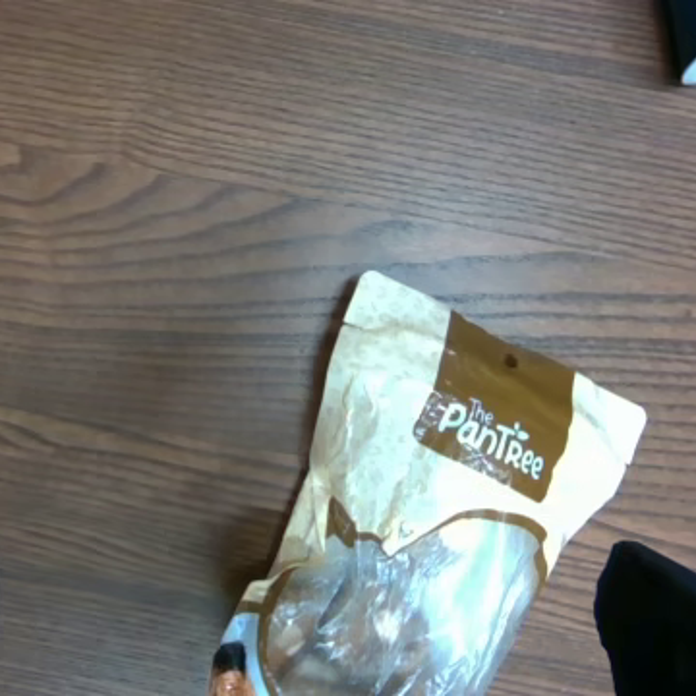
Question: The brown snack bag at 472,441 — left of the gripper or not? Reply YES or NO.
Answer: NO

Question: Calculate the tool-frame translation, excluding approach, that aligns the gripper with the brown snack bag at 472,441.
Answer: right by 78 millimetres, down by 76 millimetres

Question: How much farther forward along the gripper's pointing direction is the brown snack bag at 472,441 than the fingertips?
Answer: about 146 millimetres

